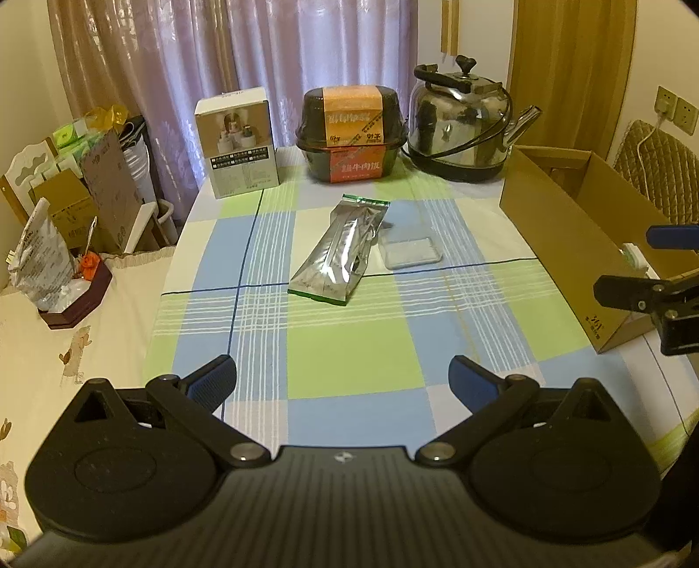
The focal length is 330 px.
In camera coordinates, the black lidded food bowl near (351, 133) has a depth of 53 cm.
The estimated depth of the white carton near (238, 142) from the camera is 53 cm.
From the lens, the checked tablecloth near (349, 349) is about 37 cm away.
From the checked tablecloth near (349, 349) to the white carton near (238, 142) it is 42 cm.
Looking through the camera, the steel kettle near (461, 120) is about 54 cm away.
